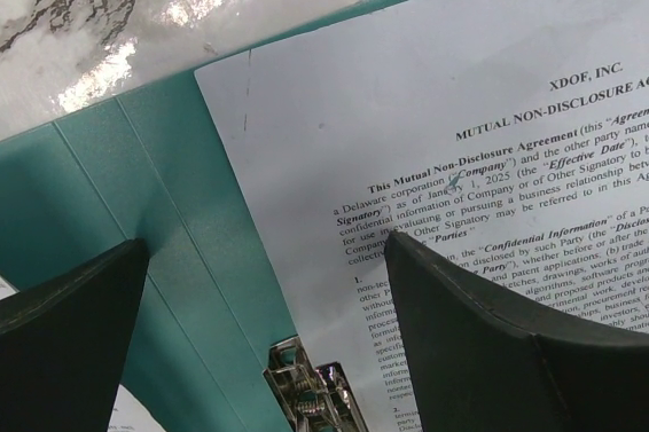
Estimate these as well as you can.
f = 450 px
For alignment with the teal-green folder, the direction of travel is left.
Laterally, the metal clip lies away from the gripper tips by 0.7 in to the right.
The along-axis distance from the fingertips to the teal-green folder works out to 0.5 in.
